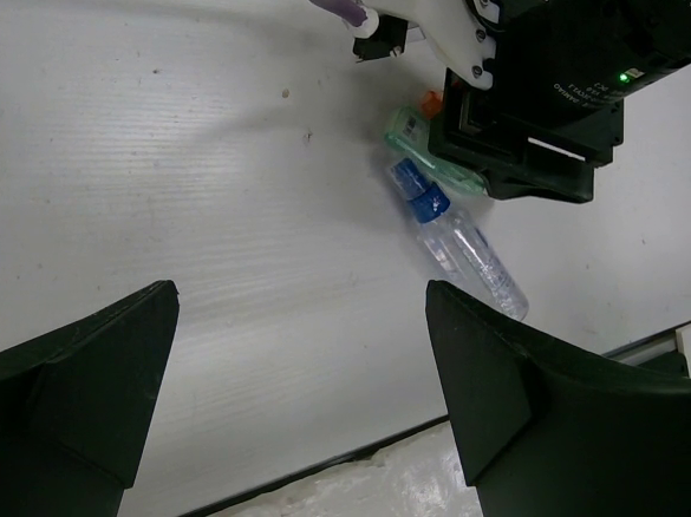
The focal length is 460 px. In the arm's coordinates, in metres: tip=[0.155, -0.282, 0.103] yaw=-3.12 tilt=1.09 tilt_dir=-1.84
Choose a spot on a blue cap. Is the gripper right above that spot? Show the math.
Blue cap: at (411, 183)
Going straight down, the gripper lands at: (215, 294)
Offset right in the picture ≈ 0.110 m
Offset up in the picture ≈ 0.065 m
Picture right, in the arm's axes = (cos(yaw), sin(yaw)) = (cos(-3.12), sin(-3.12)) = (-1.000, -0.022)
Picture up, in the arm's axes = (-sin(yaw), cos(yaw)) = (0.022, -1.000)
Move = offset right * picture right + offset up * picture up = 0.110 * (-1.000, -0.022) + 0.065 * (0.022, -1.000) = (-0.109, -0.067) m
Target = tip + move = (0.155, -0.282) + (-0.109, -0.067) = (0.046, -0.349) m
Distance to move = sqrt((-0.109)^2 + (-0.067)^2) = 0.128 m
Lined up (within 0.02 m)? 0.128 >= 0.02, so no
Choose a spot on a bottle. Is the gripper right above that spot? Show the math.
Bottle: at (471, 266)
Going straight down, the gripper lands at: (215, 294)
Offset right in the picture ≈ 0.149 m
Offset up in the picture ≈ 0.017 m
Picture right, in the arm's axes = (cos(yaw), sin(yaw)) = (cos(-3.12), sin(-3.12)) = (-1.000, -0.022)
Picture up, in the arm's axes = (-sin(yaw), cos(yaw)) = (0.022, -1.000)
Move = offset right * picture right + offset up * picture up = 0.149 * (-1.000, -0.022) + 0.017 * (0.022, -1.000) = (-0.149, -0.020) m
Target = tip + move = (0.155, -0.282) + (-0.149, -0.020) = (0.006, -0.302) m
Distance to move = sqrt((-0.149)^2 + (-0.020)^2) = 0.150 m
Lined up (within 0.02 m)? 0.150 >= 0.02, so no
